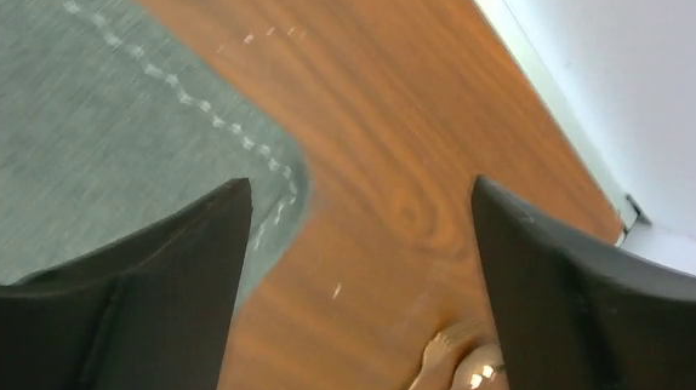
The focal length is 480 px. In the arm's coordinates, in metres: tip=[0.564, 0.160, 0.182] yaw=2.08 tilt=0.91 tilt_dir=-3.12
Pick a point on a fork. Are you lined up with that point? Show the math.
Fork: pixel (450, 339)
Going straight down, the gripper lands at: (224, 135)
Error right in the image ≈ 0.189 m
Error up in the image ≈ -0.189 m
Image right, in the arm's axes = (cos(yaw), sin(yaw)) = (cos(2.08), sin(2.08)) = (-0.487, 0.873)
Image up, in the arm's axes = (-sin(yaw), cos(yaw)) = (-0.873, -0.487)
Move = error right * image right + error up * image up = 0.189 * (-0.487, 0.873) + (-0.189) * (-0.873, -0.487) = (0.073, 0.257) m
Target = tip + move = (0.564, 0.160) + (0.073, 0.257) = (0.637, 0.417) m
Length of the move = sqrt(0.073^2 + 0.257^2) = 0.267 m
Lined up (within 0.02 m)? 0.267 >= 0.02, so no
